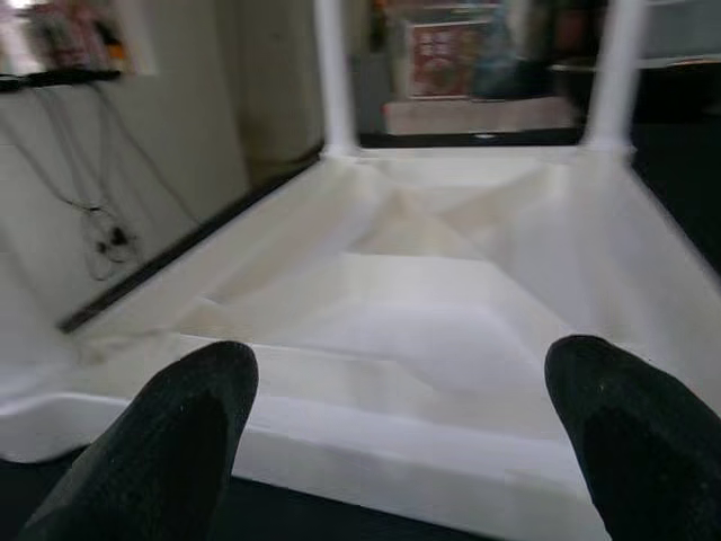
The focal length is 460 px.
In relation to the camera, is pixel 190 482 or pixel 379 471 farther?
pixel 379 471

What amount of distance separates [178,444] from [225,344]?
0.028 meters

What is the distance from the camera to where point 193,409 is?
0.238 ft

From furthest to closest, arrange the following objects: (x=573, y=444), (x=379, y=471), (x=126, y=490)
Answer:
(x=379, y=471), (x=573, y=444), (x=126, y=490)

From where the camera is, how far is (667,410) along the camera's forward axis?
0.224 ft

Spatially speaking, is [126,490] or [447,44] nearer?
[126,490]

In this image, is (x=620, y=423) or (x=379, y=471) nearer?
(x=620, y=423)

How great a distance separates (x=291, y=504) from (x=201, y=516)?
0.144 m

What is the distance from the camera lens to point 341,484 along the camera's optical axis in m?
0.188

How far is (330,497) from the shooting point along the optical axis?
196 millimetres

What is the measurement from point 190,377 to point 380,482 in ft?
0.420

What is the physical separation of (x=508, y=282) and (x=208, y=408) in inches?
9.80

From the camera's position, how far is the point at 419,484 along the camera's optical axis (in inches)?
6.80

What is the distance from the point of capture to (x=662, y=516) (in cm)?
6.7

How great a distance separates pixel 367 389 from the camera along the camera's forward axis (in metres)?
0.204

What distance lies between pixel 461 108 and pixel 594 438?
1.257 m

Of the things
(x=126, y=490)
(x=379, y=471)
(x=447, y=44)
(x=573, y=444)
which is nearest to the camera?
(x=126, y=490)

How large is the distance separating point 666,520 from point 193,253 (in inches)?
12.99

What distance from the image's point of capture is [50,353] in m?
0.217

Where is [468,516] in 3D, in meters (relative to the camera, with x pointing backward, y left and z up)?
(-0.173, -0.041, -0.095)

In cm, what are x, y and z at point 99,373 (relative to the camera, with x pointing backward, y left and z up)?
(-22.3, 12.9, -5.2)

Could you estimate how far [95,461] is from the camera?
2.39 inches

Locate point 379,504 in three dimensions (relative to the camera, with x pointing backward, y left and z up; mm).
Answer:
(-187, -7, -97)
